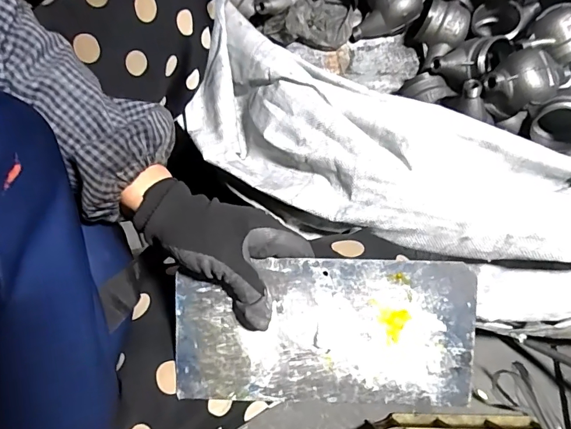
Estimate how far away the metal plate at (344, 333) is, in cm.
33.4
